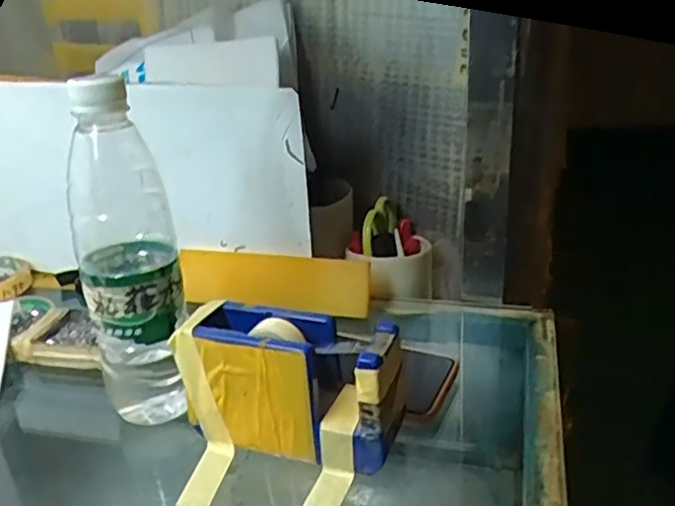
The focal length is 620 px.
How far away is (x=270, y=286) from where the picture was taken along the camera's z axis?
0.593m

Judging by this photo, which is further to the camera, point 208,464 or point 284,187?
point 284,187

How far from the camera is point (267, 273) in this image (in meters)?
0.587

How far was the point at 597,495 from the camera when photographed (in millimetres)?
1342

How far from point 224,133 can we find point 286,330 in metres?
0.235

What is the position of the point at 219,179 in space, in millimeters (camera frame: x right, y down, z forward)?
(-107, -66, 561)

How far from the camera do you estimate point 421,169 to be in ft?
2.074

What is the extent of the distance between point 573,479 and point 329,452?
1.193 m

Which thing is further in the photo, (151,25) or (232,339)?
(151,25)

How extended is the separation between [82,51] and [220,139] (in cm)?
33.2

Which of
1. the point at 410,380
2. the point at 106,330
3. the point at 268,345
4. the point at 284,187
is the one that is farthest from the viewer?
the point at 284,187

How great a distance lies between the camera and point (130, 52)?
647mm

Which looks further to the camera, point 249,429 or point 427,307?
point 427,307

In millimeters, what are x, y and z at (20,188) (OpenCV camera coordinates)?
(-334, -68, 654)

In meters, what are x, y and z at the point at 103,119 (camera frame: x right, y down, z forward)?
(-0.138, -0.079, 0.367)

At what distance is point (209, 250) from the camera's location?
1.986ft

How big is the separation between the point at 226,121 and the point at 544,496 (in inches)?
14.67

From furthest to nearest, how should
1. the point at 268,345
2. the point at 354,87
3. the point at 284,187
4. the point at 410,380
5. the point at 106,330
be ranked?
the point at 354,87 → the point at 284,187 → the point at 410,380 → the point at 106,330 → the point at 268,345

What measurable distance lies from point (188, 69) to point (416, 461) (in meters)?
0.451

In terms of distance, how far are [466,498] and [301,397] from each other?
0.284 meters

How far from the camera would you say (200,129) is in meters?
0.542

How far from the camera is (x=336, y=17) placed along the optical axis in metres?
0.618

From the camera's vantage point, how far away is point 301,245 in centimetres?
57.0
